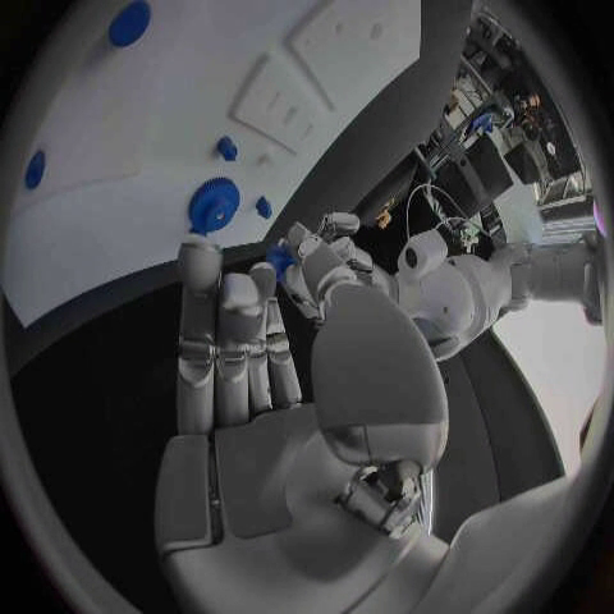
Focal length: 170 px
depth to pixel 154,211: 0.12 meters
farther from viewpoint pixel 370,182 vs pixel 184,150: Pixel 370,182
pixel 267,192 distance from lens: 0.22 meters
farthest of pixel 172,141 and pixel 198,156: Pixel 198,156
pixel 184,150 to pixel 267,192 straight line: 0.14 meters
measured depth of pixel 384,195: 1.11 meters
